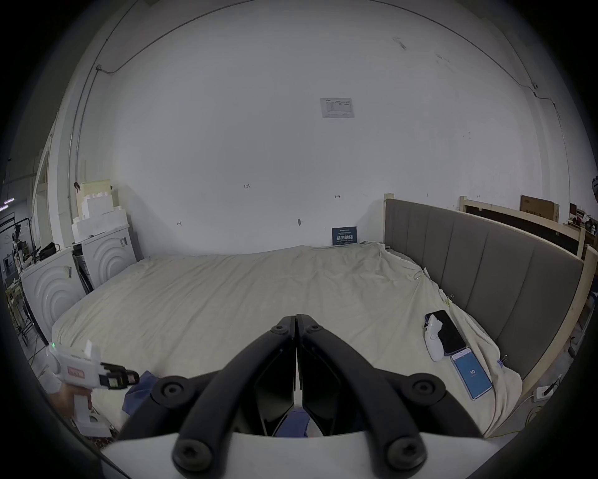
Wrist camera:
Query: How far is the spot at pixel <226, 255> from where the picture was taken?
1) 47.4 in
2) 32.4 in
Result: 1) 47.4 in
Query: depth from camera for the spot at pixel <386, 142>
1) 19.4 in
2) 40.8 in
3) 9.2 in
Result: 2) 40.8 in
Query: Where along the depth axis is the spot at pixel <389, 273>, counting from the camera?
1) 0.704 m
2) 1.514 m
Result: 1) 0.704 m
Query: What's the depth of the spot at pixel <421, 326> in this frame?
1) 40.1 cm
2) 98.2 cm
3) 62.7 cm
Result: 1) 40.1 cm
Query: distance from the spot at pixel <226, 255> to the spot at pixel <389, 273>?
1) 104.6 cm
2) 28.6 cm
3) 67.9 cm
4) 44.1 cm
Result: 1) 104.6 cm
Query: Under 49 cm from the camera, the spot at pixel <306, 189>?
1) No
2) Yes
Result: 1) No
